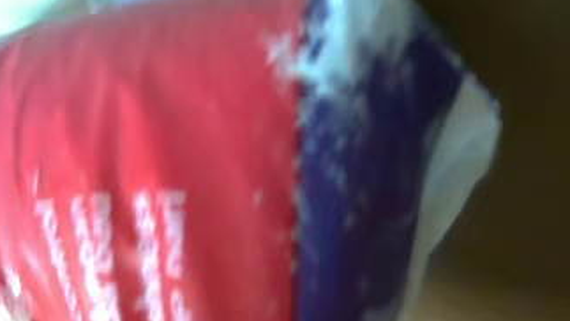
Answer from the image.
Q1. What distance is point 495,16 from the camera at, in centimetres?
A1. 18.4cm

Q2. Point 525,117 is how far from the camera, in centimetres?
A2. 17.3cm

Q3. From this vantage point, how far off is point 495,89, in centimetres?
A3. 18.1cm

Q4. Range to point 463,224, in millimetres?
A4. 184mm

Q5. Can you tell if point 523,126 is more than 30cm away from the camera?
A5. no

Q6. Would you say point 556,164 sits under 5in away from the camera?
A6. no

